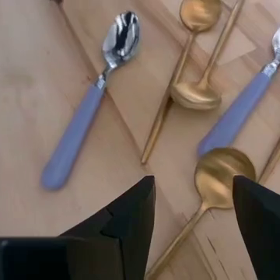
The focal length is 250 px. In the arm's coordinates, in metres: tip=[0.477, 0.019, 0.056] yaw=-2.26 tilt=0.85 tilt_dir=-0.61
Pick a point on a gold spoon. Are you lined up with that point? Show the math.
Gold spoon: at (222, 175)
Going straight down, the gripper lands at: (198, 213)
Gap right in the image ≈ 0.015 m
Gap up in the image ≈ 0.019 m
Image right, in the arm's axes = (cos(yaw), sin(yaw)) = (cos(-2.26), sin(-2.26)) = (-0.636, -0.772)
Image up, in the arm's axes = (-sin(yaw), cos(yaw)) = (0.772, -0.636)
Move = gap right · image right + gap up · image up = 0.015 · (-0.636, -0.772) + 0.019 · (0.772, -0.636) = (0.005, -0.024) m
Goal = tip + move = (0.477, 0.019) + (0.005, -0.024) = (0.482, -0.005) m
Length of the move = √(0.005² + (-0.024)²) = 0.025 m
Lined up (within 0.02 m)? 0.025 ≥ 0.02, so no
